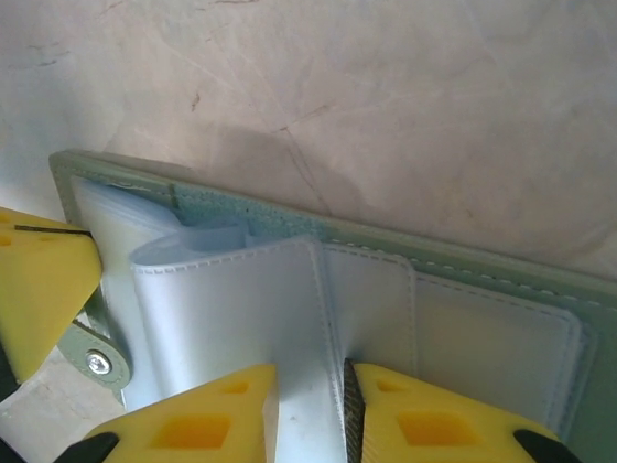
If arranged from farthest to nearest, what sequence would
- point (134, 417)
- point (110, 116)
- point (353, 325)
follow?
1. point (110, 116)
2. point (353, 325)
3. point (134, 417)

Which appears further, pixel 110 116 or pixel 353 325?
pixel 110 116

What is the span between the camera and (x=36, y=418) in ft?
0.946

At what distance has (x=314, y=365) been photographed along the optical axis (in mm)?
98

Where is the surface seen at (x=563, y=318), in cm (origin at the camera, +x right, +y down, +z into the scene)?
(4.0, 1.4, 6.8)

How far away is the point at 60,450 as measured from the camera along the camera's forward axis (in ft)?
0.950

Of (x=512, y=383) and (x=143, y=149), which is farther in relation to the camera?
(x=143, y=149)

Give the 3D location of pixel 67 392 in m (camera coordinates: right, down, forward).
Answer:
(-0.128, 0.086, 0.229)

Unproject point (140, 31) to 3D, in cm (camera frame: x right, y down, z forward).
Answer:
(-3.7, -4.5, 9.5)

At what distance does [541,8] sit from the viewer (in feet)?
0.180

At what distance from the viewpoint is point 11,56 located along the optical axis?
127 millimetres

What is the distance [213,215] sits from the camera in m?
0.102

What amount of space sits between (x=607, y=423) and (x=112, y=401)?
0.191 meters

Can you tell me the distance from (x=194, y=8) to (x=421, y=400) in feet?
0.276

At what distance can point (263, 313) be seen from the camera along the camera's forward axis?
0.311 feet

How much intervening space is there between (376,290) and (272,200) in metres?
0.029

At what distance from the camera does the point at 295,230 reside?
0.090 metres

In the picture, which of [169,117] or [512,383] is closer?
[512,383]

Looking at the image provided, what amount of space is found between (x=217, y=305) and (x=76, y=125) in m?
0.072

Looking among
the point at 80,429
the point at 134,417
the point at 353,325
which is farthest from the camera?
the point at 80,429

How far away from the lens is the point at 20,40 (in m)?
0.121

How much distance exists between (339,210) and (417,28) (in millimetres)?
35

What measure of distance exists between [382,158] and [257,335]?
0.160ft
